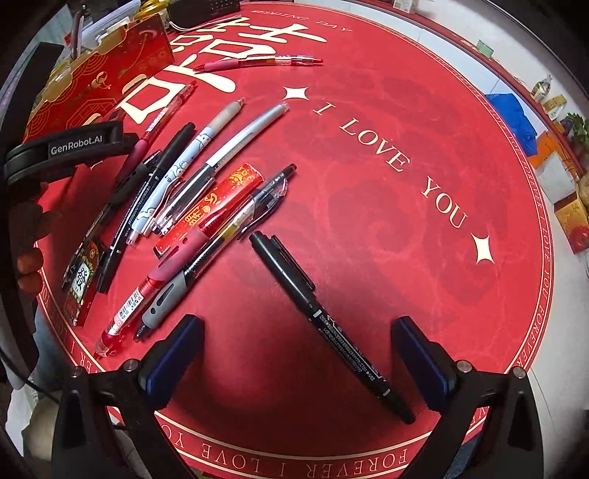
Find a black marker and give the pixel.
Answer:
column 327, row 324
